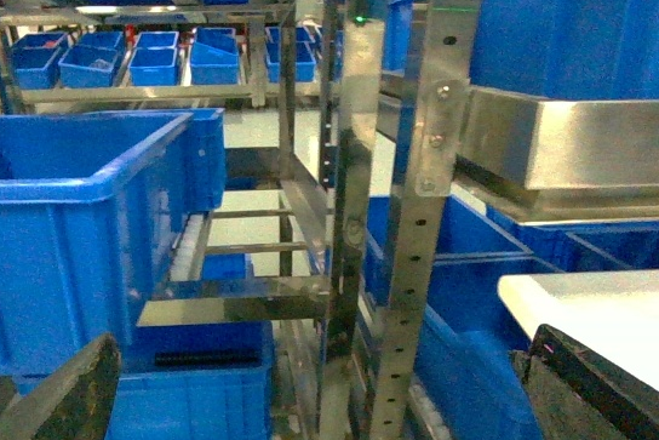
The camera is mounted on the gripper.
| lateral move to align with the large deep blue bin at pixel (30, 243) | 193 millimetres to the left |
| viewer distance to the large deep blue bin at pixel (30, 243) | 359 millimetres |
